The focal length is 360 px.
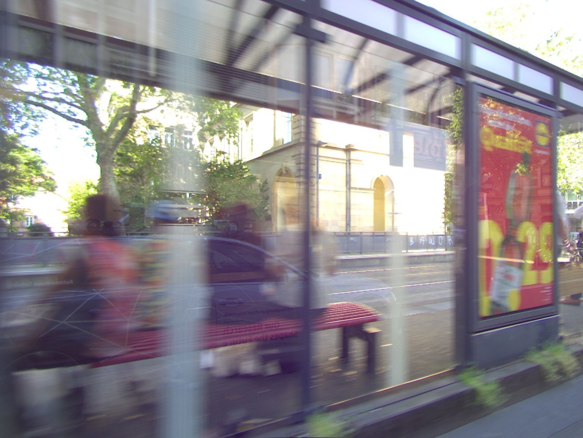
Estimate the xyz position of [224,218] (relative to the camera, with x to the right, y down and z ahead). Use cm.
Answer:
(-42, 0, 228)

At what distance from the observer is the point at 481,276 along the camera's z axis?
9.10ft

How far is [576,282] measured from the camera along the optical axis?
12.6ft

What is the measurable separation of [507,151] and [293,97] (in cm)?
204

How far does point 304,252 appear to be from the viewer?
6.62 ft

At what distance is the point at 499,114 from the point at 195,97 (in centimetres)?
248

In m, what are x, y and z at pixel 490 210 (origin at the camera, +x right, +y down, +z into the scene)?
(1.62, -0.07, 2.86)

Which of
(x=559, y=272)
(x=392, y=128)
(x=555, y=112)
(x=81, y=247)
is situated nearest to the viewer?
(x=81, y=247)

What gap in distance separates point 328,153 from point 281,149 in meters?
3.05

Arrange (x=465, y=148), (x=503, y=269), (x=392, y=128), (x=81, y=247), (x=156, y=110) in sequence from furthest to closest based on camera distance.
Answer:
1. (x=503, y=269)
2. (x=465, y=148)
3. (x=392, y=128)
4. (x=81, y=247)
5. (x=156, y=110)

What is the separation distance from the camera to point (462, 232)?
2.66m

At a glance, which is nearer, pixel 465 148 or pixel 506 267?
pixel 465 148

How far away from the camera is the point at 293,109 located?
207 cm

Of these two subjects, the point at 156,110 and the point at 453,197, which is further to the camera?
the point at 453,197

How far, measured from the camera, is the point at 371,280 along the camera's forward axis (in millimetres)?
8985

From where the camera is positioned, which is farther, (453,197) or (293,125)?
(453,197)

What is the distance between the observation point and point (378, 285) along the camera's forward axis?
8.44 meters

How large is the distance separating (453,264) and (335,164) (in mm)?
20053

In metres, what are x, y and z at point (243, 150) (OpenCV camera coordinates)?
(-3.70, -5.10, 28.14)

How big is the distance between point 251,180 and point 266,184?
139 centimetres

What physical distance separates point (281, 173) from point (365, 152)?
563 cm

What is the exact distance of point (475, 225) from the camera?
2683 millimetres

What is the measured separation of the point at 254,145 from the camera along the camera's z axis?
26.2m
